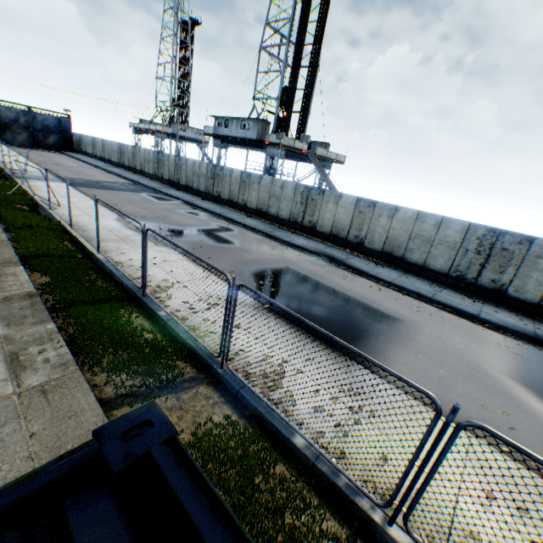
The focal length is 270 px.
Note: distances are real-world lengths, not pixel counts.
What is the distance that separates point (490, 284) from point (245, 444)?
1436 cm

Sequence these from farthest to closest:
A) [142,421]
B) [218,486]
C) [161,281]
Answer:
[161,281]
[218,486]
[142,421]

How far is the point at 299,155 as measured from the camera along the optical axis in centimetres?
3180

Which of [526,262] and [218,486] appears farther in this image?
[526,262]

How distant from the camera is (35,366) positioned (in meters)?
5.14

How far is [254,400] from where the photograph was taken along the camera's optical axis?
5.32 meters

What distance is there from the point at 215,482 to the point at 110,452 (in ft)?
11.6

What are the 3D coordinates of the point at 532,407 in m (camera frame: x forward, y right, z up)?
(6.89, 6.63, -3.46)

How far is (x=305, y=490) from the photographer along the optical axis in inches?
163

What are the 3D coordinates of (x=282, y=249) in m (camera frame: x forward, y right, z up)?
(16.19, 0.63, 1.34)

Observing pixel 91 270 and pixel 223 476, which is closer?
pixel 223 476

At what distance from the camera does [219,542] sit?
38.0 inches

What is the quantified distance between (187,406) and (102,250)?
27.2 feet

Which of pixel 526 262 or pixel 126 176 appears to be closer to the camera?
pixel 526 262

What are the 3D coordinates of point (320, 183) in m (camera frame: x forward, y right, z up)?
(35.78, 6.43, 11.57)

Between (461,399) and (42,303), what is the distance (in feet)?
35.5

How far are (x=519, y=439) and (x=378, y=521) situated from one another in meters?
4.37

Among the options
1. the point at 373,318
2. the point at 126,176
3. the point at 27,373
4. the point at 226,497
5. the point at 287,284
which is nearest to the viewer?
the point at 226,497

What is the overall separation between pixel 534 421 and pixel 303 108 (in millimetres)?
33524

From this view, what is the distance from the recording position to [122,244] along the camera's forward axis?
11.7m

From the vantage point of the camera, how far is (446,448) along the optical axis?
10.1 ft

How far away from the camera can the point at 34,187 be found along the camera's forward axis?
18.5m

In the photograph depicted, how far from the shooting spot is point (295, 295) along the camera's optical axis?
10.5 metres
